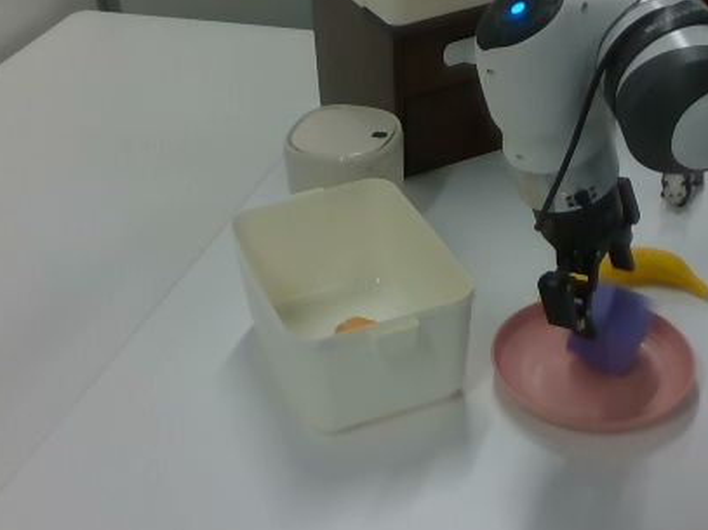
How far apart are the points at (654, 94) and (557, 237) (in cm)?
21.1
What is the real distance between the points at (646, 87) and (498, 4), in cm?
13.1
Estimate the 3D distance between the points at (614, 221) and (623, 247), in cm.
10.7
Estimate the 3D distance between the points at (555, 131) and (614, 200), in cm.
12.1
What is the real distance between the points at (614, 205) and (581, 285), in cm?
9.1
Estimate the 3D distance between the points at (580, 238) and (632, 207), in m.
0.115
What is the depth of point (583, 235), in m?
0.896
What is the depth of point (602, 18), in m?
0.775
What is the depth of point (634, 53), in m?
0.750
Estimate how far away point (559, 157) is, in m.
0.825
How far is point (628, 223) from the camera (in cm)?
100.1
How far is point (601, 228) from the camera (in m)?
0.894
